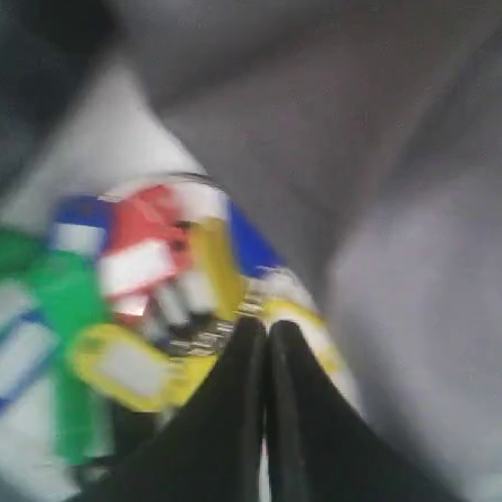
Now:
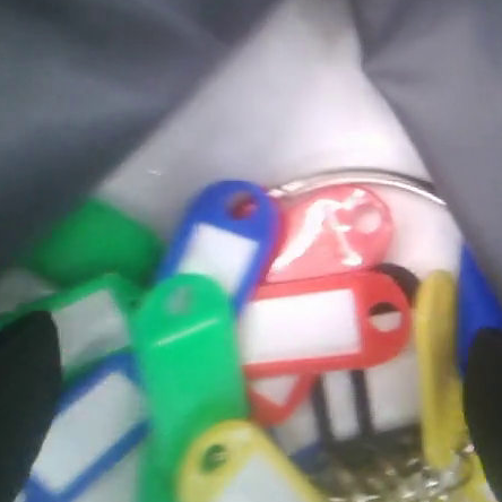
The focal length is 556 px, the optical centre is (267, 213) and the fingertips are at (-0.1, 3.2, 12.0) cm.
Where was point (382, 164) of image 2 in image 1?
[176, 169]
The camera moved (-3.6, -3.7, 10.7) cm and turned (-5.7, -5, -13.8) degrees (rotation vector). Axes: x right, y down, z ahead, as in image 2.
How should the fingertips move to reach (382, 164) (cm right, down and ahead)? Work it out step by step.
Same point in image 1: (176, 169)
Lens distortion: small
Without the rotation = (176, 169) rotated by (5.7, 5, 13.8) degrees = (244, 99)
Disparity in x = 244 − 382 = -138 px
Pixels from centre = 244 − 267 = -23 px
Depth = (focal length × move right − pixels from centre × move ahead) / disparity = (556 × (-3.6) − (-23) × 10.7) / (-138) = (-2001.6 − (-246.1)) / (-138) = -1755.5 / (-138) = 12.7 cm
Right of the camera = (x − centre x) × depth / focal length = (382 − 267) × 12.7 / 556 = 2.6 cm
Down from the camera = (y − centre y) × depth / focal length = (164 − 213) × 12.7 / 556 = -1.1 cm
From the fingertips = (right, down, depth) − fingertips = (2.6, -1.1, 12.7) − (-0.1, 3.2, 12.0) = (2.7, -4.3, 0.7) cm
If I closed now, would that point be between the fingertips? no
